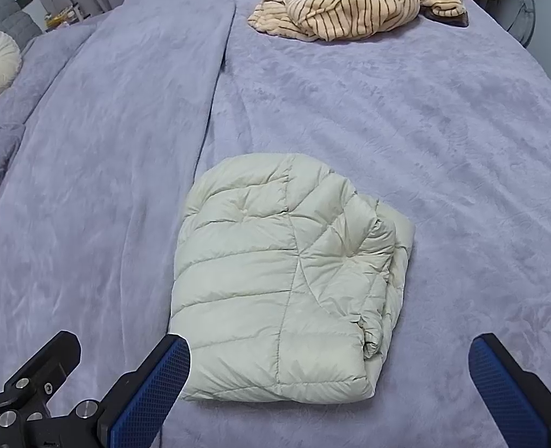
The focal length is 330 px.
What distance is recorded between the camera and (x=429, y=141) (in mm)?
489

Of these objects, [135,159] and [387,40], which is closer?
[135,159]

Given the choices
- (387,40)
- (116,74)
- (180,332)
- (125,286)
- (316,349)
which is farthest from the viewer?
(116,74)

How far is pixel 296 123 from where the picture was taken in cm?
55.6

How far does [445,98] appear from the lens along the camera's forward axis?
1.698 ft

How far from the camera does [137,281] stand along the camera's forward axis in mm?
449

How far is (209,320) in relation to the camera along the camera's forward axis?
30.6 cm

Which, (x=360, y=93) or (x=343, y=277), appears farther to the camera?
(x=360, y=93)

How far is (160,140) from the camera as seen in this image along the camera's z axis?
58.7 centimetres

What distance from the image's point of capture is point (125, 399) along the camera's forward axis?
7.8 centimetres

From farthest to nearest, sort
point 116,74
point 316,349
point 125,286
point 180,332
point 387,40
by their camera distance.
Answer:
point 116,74 → point 387,40 → point 125,286 → point 180,332 → point 316,349

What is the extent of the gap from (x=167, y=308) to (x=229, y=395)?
0.602 ft

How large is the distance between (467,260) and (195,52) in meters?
0.74

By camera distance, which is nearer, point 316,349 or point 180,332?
point 316,349

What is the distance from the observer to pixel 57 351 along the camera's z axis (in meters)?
0.13

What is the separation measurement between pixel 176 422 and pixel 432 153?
0.54 meters

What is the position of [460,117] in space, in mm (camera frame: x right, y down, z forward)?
(316, -194, 492)

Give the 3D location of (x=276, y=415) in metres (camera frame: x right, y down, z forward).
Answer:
(-0.005, 0.215, 0.330)

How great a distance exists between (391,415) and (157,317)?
31.9 cm

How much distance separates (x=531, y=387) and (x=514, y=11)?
84.34 inches

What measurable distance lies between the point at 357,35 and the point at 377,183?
0.41m

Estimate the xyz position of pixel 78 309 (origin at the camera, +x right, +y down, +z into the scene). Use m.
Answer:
(-0.317, 0.126, 0.443)

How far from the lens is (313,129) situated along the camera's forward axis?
544 mm
